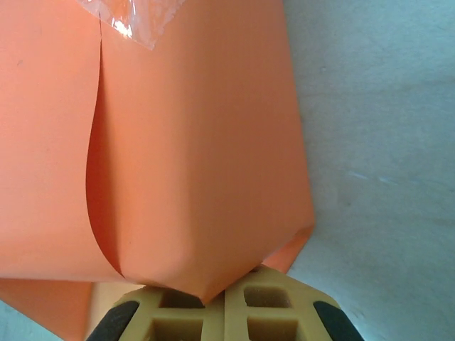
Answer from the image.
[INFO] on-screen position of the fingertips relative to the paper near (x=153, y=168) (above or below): below
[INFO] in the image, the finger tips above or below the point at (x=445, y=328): above
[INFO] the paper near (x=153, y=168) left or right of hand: left
